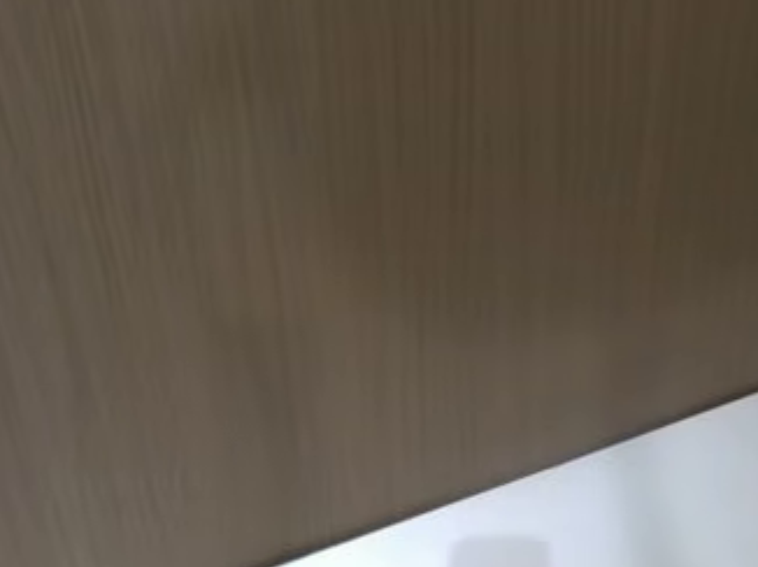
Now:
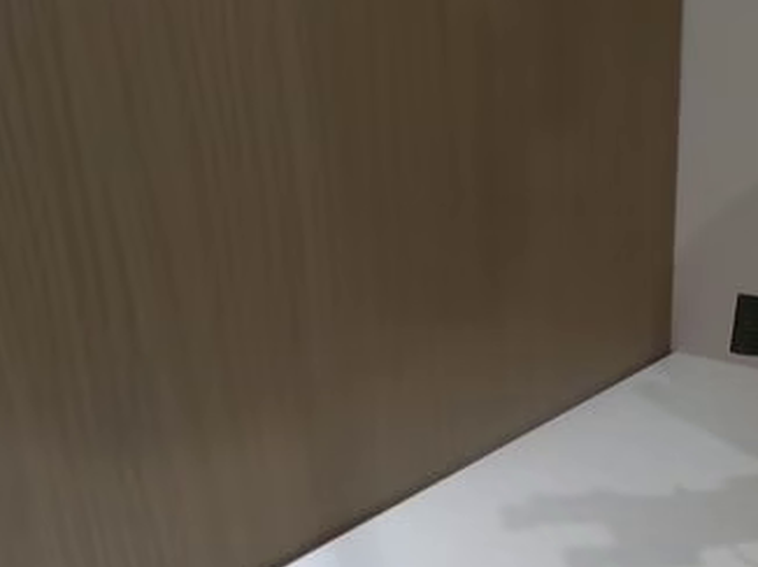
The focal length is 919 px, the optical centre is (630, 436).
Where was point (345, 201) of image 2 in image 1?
[684, 126]
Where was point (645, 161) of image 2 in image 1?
out of view
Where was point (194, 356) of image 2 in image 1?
[531, 257]
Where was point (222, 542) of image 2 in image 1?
[524, 429]
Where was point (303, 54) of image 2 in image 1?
out of view
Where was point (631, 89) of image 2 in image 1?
out of view
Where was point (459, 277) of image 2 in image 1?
out of view
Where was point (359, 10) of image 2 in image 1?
out of view
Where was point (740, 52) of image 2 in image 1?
out of view
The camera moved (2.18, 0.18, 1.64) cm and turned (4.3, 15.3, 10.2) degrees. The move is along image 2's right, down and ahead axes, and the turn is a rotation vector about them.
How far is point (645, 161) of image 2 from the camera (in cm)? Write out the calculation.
Same point in image 1: out of view, so can't triangulate
Estimated depth: about 82.2 cm
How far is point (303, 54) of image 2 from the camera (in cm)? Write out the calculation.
Same point in image 1: out of view, so can't triangulate
Estimated depth: about 49.0 cm
